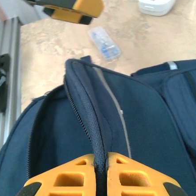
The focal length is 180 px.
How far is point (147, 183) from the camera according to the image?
65 millimetres

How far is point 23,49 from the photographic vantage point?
51.6 cm

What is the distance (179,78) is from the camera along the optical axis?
9.53 inches

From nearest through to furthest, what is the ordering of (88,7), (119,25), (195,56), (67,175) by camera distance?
(67,175)
(88,7)
(195,56)
(119,25)

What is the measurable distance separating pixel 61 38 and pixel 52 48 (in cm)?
4.6

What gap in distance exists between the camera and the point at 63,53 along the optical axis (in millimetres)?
469

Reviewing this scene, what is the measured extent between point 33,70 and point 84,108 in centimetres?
40.3

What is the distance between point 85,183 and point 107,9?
582 mm

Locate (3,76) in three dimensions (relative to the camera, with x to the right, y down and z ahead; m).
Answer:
(-0.232, -0.052, 0.433)

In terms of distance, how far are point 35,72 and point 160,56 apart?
306 millimetres

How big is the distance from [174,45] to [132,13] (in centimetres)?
18.3

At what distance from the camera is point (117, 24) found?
0.497 metres

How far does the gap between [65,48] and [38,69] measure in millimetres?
91

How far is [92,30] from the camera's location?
503 millimetres

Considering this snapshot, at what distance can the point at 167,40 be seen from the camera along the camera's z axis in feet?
1.388

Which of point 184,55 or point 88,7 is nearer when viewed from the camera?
point 88,7

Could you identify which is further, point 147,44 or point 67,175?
point 147,44

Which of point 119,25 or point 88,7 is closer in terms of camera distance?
point 88,7

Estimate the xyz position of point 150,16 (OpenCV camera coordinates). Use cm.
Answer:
(14.8, -23.0, 49.1)

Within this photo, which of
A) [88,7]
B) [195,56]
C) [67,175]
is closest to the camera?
[67,175]

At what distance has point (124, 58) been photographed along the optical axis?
413 mm

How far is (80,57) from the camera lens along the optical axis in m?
0.446

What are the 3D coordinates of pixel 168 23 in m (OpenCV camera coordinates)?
(0.185, -0.196, 0.458)
